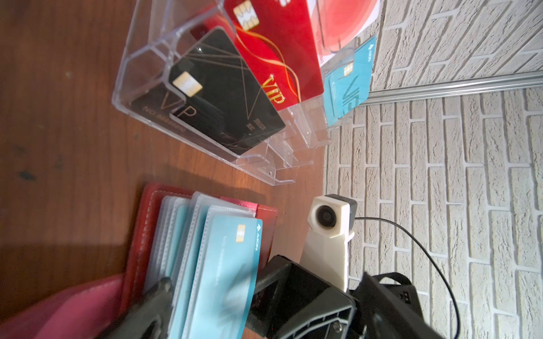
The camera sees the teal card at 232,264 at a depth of 0.122 m.
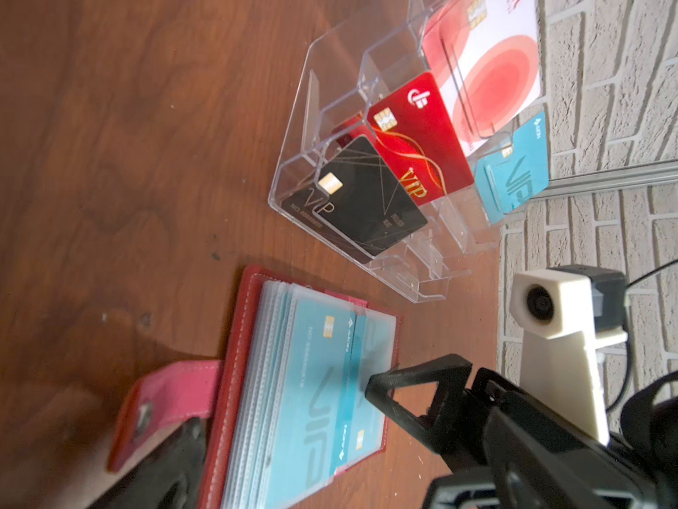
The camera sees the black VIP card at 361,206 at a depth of 0.166 m.
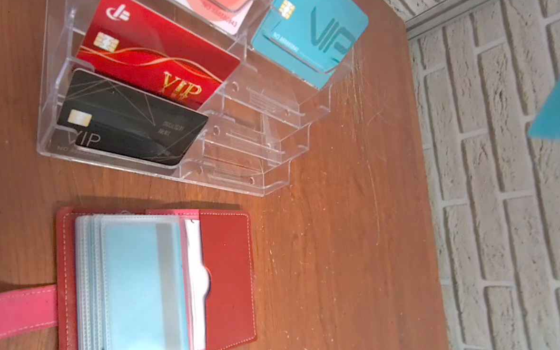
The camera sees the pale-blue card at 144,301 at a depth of 0.178 m.
